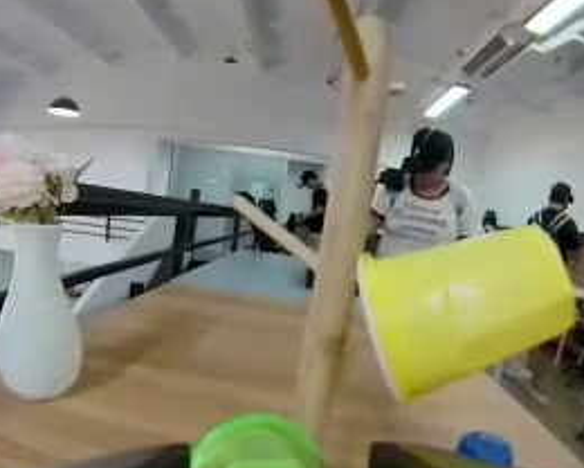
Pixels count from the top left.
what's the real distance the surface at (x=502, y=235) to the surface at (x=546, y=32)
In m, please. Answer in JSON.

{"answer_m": 3.33}

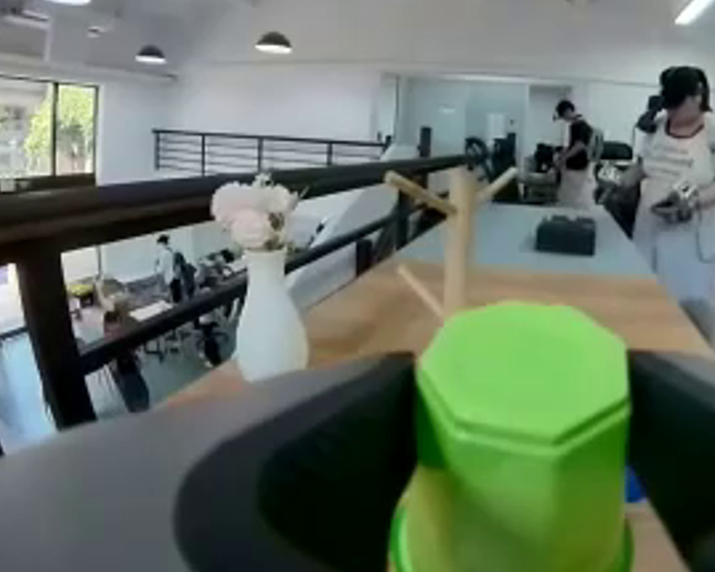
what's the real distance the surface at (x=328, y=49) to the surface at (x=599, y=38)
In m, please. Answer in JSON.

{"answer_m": 4.25}

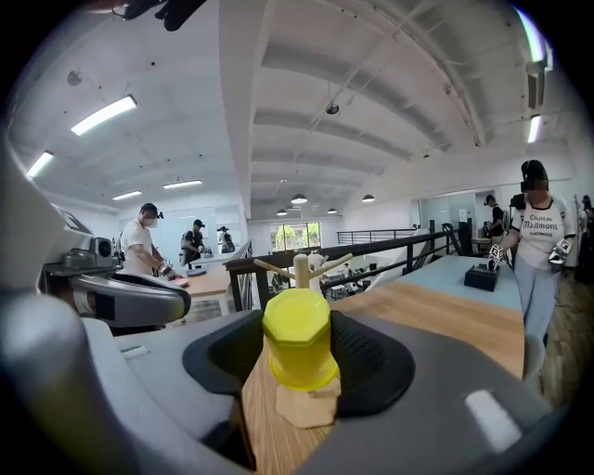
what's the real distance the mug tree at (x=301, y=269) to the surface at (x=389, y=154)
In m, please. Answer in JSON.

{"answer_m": 5.62}

